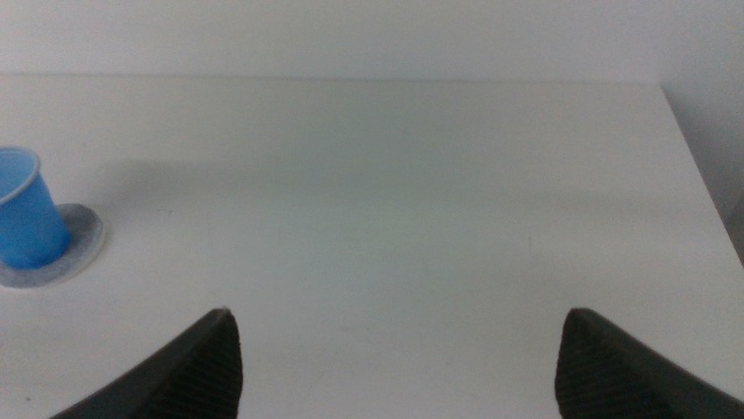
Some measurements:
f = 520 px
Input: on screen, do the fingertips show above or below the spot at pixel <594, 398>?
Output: above
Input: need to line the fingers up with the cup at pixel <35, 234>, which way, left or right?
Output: left
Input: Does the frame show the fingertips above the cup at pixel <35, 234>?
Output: no
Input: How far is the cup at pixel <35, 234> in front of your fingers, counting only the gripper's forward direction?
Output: about 10.2 inches
